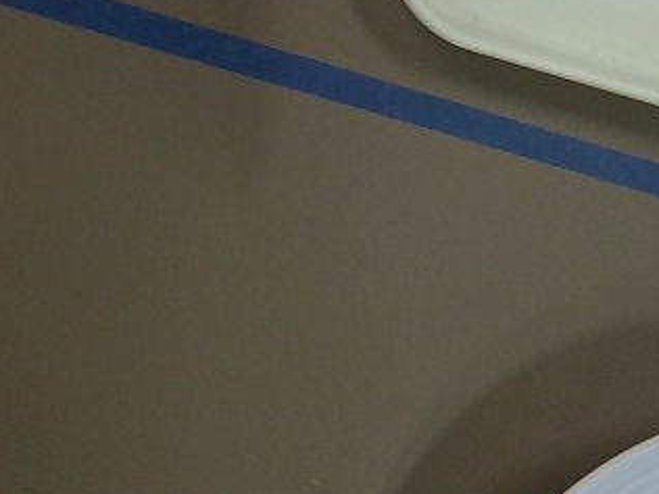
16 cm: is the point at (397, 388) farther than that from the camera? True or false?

true

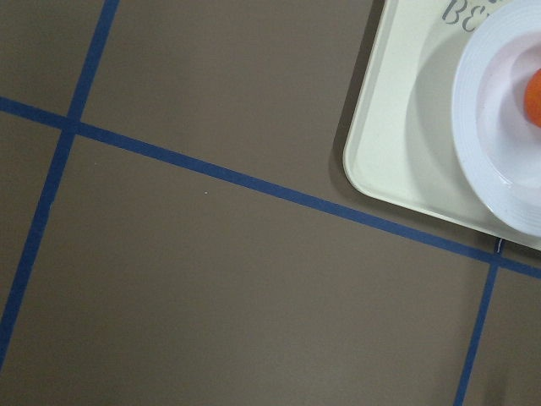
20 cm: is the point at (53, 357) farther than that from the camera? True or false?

true

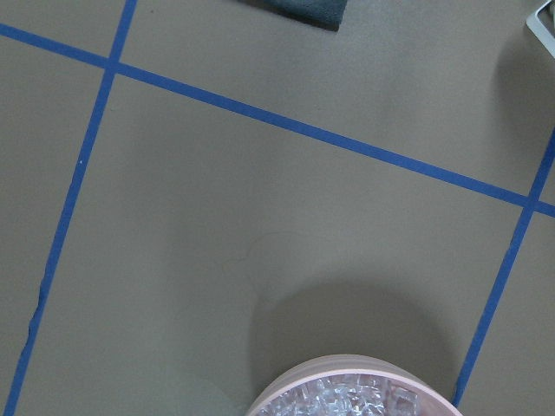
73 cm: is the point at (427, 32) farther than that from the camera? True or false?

false

